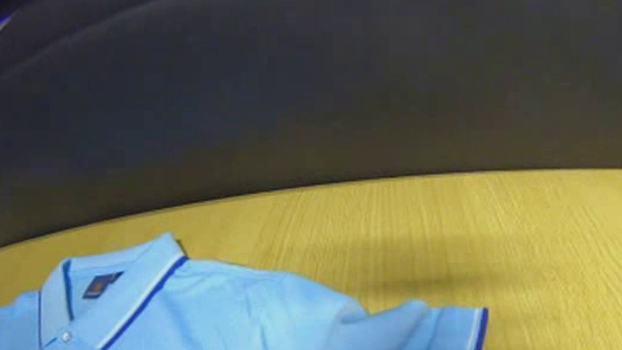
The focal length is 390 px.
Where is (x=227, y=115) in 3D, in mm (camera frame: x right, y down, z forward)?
(-77, -63, 333)

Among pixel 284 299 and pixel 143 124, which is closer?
pixel 284 299

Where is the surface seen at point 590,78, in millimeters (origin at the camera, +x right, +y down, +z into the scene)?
(231, -115, 260)

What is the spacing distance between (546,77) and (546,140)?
0.254 ft

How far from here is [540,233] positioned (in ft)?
0.80

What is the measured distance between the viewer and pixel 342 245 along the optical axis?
0.937 feet

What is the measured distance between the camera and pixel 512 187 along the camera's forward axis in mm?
307

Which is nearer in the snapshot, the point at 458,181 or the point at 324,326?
the point at 324,326

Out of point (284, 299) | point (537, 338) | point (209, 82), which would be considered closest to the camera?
point (537, 338)

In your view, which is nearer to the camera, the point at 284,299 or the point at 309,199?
the point at 284,299

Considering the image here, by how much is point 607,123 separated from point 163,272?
426 mm

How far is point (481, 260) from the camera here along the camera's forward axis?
0.764 feet

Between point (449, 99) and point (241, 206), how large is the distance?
230mm

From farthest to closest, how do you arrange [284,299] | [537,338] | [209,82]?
1. [209,82]
2. [284,299]
3. [537,338]

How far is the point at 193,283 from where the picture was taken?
0.869 feet

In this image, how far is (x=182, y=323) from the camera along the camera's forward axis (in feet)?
0.75

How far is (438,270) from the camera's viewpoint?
0.23 m

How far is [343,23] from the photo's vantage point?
26.6cm

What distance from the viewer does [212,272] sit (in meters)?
0.27

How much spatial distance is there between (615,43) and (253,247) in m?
0.37

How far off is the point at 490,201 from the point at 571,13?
20.1cm

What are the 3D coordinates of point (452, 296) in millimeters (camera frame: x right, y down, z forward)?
(87, 85, 210)

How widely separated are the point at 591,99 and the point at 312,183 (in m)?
0.29
